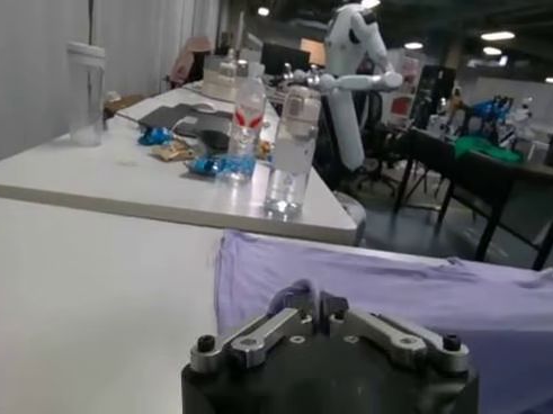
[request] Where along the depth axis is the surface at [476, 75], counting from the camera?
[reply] 647.1 centimetres
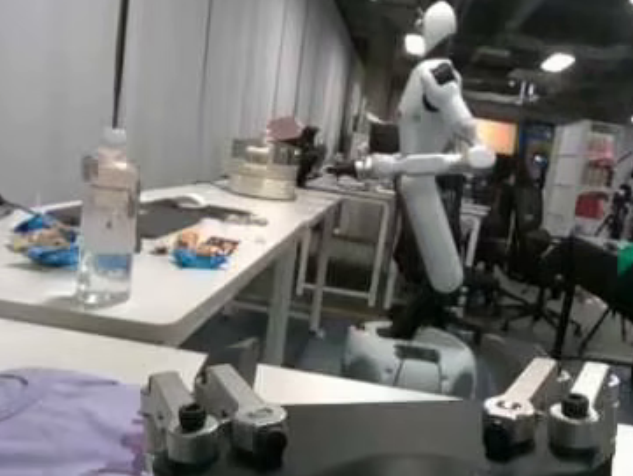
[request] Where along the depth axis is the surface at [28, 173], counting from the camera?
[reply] 262.2 centimetres
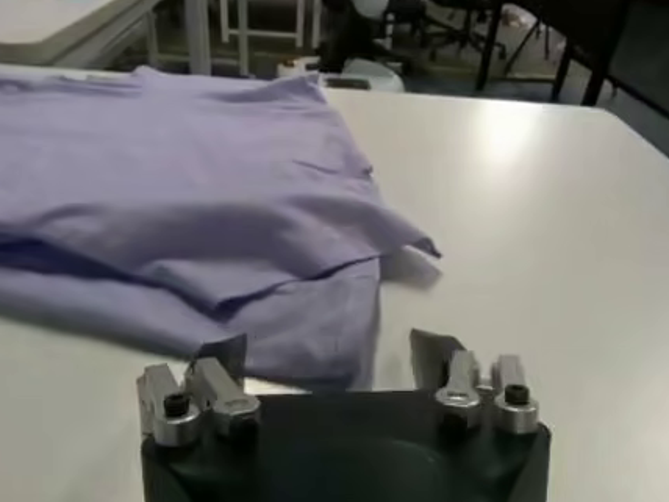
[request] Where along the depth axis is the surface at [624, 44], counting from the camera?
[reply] 209.9 centimetres
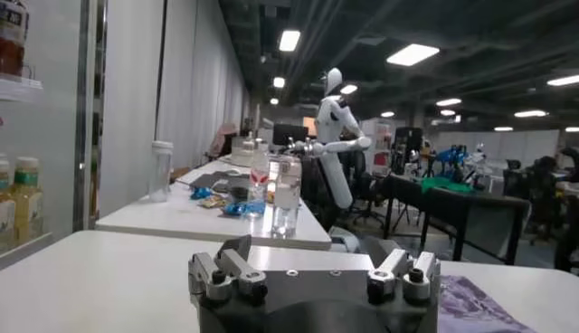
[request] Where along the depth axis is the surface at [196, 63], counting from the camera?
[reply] 423.7 centimetres
